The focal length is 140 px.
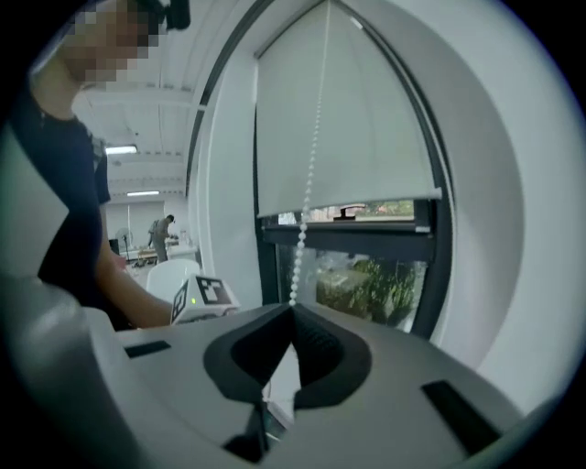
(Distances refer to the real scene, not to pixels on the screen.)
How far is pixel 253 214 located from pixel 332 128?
55.9cm

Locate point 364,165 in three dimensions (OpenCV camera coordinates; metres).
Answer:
(0.177, -0.180, 0.304)

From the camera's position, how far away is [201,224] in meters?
1.248

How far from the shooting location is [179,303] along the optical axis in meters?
0.142

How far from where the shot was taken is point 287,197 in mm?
549

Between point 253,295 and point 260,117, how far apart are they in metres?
1.024

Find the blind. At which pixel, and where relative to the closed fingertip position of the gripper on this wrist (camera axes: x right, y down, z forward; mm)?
[347, 128], offset (154, -355, 208)

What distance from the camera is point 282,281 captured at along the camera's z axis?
0.866 metres

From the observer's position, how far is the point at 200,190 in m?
1.262

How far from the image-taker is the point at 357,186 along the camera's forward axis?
32.9cm

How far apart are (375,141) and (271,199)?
0.477 m

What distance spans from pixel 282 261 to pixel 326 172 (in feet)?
2.014

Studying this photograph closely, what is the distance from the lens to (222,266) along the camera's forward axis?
0.630 meters

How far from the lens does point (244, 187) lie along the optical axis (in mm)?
698

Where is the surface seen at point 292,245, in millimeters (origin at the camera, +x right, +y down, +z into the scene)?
(-10, 38, 598)

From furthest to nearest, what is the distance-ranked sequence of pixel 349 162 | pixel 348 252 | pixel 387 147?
pixel 348 252 → pixel 349 162 → pixel 387 147

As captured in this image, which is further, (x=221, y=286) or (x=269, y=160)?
(x=269, y=160)

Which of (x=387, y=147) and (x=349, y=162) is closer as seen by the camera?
(x=387, y=147)
